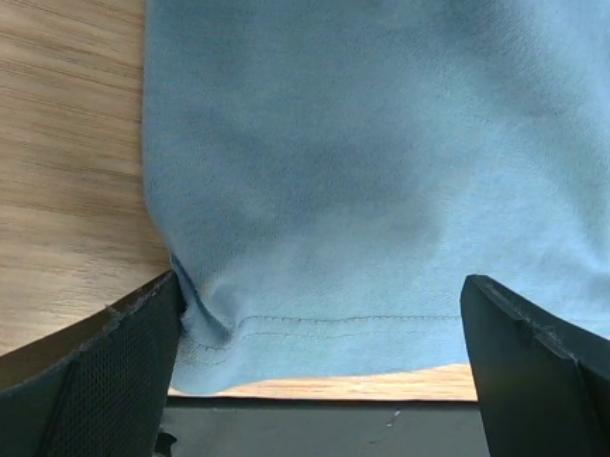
The cloth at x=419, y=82 is positioned to the gripper's right.
Moving straight along its axis, the tool tip reaches the level of the cloth after 0.03 meters.
